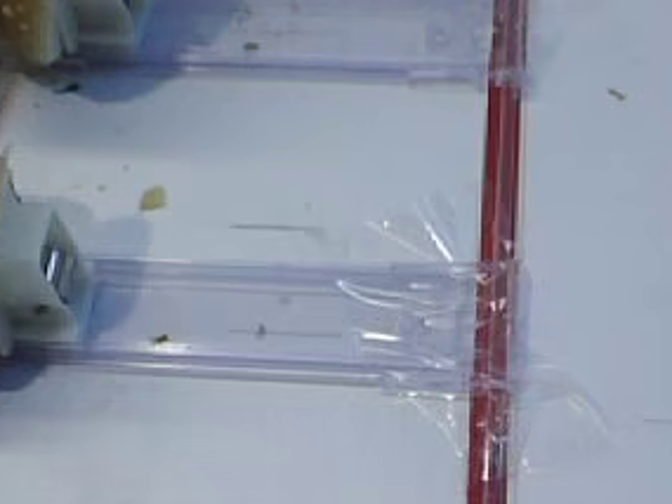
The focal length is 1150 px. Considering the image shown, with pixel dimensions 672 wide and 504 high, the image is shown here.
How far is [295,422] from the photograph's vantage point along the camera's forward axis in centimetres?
30.7

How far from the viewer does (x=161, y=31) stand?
38.9cm

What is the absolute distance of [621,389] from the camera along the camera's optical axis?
1.003ft

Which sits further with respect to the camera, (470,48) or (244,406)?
(470,48)

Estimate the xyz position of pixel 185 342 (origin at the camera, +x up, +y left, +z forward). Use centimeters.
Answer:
(-2.6, 4.2, 32.3)

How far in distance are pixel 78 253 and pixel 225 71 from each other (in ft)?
0.299

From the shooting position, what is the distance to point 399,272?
1.086ft

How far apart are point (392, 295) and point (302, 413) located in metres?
0.044

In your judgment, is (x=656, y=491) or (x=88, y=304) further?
(x=88, y=304)

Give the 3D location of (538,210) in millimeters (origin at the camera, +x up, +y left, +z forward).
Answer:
(12, -59, 339)

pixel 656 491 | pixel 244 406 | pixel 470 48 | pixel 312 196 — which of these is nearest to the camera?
pixel 656 491

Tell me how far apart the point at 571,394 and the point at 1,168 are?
160 millimetres

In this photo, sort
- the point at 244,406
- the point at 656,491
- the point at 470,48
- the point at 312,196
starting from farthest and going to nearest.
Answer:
the point at 470,48 > the point at 312,196 > the point at 244,406 > the point at 656,491

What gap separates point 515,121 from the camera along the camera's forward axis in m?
0.358

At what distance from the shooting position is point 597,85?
363 millimetres

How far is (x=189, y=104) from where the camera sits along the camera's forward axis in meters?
0.371

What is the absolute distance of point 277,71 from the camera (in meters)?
0.376

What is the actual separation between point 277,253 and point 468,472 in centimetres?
8.7

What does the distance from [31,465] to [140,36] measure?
15.1 cm

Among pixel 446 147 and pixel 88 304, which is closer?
pixel 88 304

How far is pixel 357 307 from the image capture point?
0.325 m

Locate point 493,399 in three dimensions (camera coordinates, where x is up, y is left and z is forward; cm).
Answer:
(-4.0, -4.3, 30.7)
